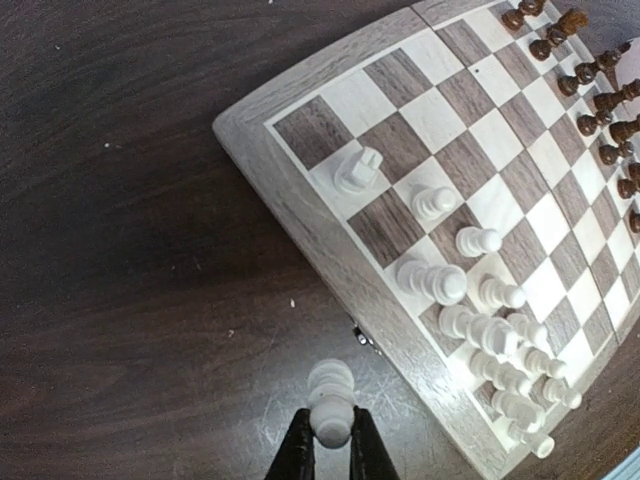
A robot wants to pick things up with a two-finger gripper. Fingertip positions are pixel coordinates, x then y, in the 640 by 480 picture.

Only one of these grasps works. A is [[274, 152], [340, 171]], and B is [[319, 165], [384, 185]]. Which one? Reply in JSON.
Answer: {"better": "B", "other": "finger_hits_object"}

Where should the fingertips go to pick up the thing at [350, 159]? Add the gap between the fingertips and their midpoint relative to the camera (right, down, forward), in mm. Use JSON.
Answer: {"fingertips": [[320, 153], [382, 202]], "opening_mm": 38, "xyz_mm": [10, -34, 155]}

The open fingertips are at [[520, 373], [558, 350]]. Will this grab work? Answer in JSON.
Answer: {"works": true}

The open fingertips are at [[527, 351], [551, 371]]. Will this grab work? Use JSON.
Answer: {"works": true}

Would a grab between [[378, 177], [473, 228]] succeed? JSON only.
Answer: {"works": false, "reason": "blocked"}

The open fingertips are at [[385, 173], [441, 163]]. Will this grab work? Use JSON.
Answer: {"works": false, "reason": "misses"}

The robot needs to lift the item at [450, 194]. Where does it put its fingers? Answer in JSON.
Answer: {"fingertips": [[421, 234], [439, 178]]}

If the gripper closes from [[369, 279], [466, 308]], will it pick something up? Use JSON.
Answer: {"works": false, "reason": "blocked"}

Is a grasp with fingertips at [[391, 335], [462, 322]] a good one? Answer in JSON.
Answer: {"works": false, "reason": "slips"}

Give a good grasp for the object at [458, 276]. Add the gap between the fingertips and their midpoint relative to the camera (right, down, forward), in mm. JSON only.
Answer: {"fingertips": [[395, 304], [449, 254]], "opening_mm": 35, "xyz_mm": [43, 13, 150]}

